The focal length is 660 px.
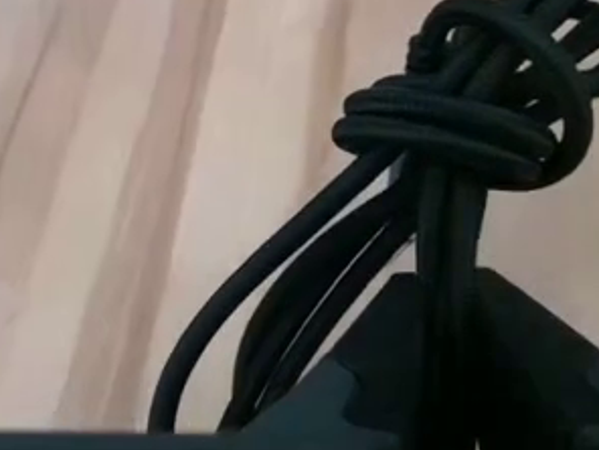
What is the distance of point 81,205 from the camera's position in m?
0.21

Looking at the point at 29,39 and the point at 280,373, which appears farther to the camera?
the point at 29,39

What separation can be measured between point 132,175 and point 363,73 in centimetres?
8.0

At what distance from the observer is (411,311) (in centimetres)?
8.7

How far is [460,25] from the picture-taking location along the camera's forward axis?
9.7cm

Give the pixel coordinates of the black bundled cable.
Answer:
(521,92)

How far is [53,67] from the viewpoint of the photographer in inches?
9.58

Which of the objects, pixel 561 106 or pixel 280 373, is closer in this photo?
pixel 561 106

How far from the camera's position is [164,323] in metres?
0.19

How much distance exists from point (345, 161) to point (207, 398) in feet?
0.25

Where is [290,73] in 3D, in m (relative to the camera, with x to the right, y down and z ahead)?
(-0.003, -0.049, 0.212)

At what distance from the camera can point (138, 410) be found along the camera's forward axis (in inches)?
7.12

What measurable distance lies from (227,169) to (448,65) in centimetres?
11.5

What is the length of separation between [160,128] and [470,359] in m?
0.16

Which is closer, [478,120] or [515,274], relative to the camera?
[478,120]

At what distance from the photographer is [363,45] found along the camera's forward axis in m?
0.21

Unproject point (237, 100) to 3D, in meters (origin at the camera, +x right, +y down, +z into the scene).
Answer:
(-0.020, -0.041, 0.214)

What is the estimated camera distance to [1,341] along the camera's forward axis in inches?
7.97
